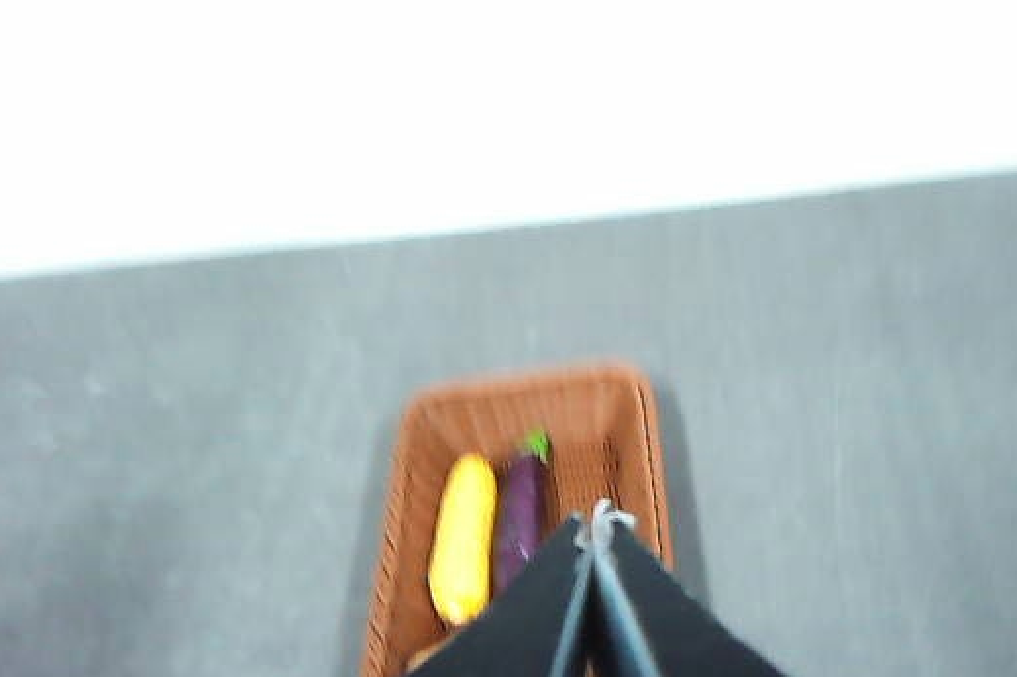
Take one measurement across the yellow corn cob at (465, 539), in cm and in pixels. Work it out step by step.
True span ≈ 3.7 cm
Edges: (435, 537), (489, 541)
Span in pixels = √((489 − 435)² + (541 − 537)²) = 54 px
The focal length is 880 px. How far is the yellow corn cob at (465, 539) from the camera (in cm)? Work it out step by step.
Depth = focal length × true span ÷ span in pixels = 880 × 3.7 ÷ 54 = 60.3 cm
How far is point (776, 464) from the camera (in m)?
0.676
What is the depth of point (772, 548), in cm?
62.4
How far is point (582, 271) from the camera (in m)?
0.859
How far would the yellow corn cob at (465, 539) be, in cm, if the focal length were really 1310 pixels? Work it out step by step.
Depth = focal length × true span ÷ span in pixels = 1310 × 3.7 ÷ 54 = 89.8 cm
